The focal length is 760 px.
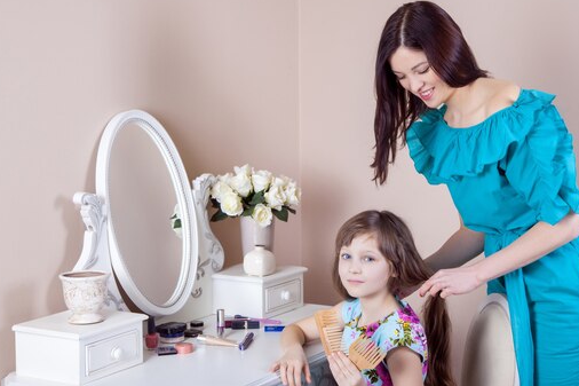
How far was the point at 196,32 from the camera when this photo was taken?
2.51 meters

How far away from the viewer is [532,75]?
259cm

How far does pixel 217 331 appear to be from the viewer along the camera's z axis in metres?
2.09

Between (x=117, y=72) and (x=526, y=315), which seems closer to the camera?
(x=526, y=315)

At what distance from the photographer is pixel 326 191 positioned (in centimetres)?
311

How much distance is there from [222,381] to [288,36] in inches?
67.7

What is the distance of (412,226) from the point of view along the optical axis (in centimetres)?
288

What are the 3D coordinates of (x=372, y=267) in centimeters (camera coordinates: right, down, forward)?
(20, 18, 179)

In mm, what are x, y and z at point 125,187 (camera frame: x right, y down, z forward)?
(-458, -16, 2123)

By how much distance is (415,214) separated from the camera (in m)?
2.87

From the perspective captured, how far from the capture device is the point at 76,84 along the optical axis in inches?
80.5

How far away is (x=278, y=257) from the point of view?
3012 millimetres

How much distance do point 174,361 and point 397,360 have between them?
1.82 feet

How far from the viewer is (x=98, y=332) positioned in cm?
172

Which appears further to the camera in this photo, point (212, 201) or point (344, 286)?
point (212, 201)

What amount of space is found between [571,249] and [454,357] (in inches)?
45.4

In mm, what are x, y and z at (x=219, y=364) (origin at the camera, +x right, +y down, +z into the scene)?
(-170, 415, 1832)

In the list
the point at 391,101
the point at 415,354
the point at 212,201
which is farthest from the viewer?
the point at 212,201

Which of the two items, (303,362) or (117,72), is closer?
(303,362)

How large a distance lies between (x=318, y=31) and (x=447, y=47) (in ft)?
4.39

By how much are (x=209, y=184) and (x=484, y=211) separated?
91 centimetres

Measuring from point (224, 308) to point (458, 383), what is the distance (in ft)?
3.47

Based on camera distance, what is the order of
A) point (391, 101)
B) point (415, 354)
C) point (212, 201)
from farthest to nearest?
1. point (212, 201)
2. point (391, 101)
3. point (415, 354)
